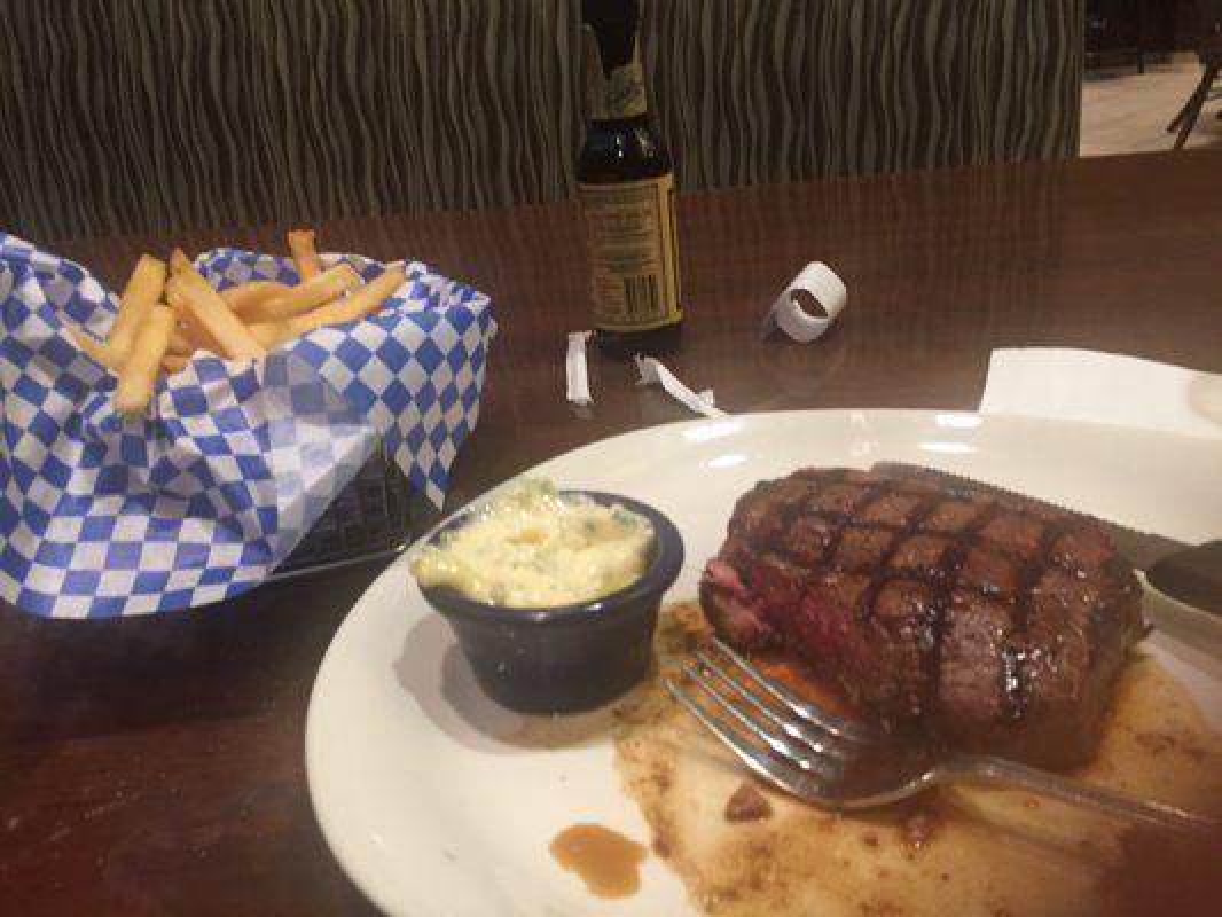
Input: What's the physical length of the crumpled white paper @ (803, 317)? Measure in inches. Digits only.
Output: 1.5
Input: Not the length, the width: how wide is the steak @ (934, 608)? Measure in inches. Digits only.
Output: 2.7
Input: Checking: how far is the black ramekin @ (565, 631) from the steak @ (934, 608)? Measure in inches. Digits only.
Output: 3.9
Input: Not the length, the width: how wide is the black ramekin @ (565, 631)? Measure in inches. Digits only.
Output: 2.5
Input: Set the gripper width for the french fry @ (306, 294): how wide is it? Measure in inches. Digits only.
Output: 0.4
